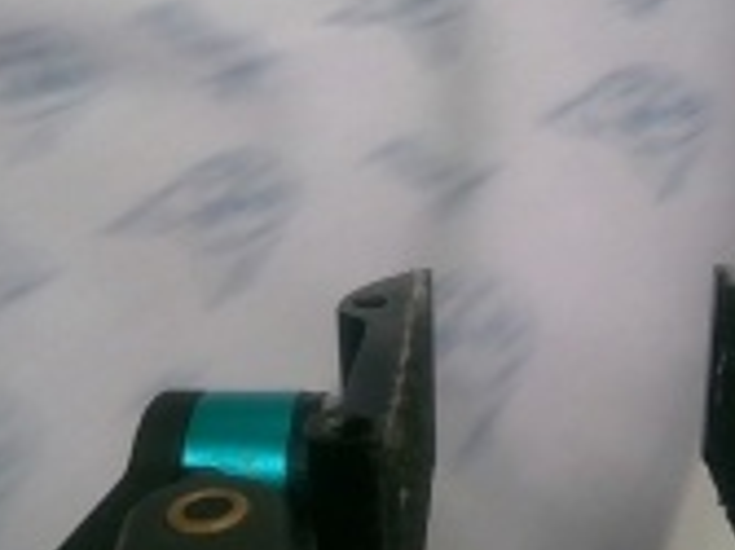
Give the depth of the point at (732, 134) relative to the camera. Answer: The photo places the point at (732, 134) at a depth of 166 mm.
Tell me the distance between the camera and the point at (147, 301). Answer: From where the picture was taken, the point at (147, 301) is about 163 mm away.
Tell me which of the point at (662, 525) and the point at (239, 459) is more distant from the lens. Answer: Comparing how far the point at (662, 525) and the point at (239, 459) are from the camera, the farther is the point at (662, 525).
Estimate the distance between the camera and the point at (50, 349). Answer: From the lens, the point at (50, 349) is about 160 mm away.
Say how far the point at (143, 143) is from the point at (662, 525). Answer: Taking depth into account, the point at (143, 143) and the point at (662, 525) are 115 mm apart.
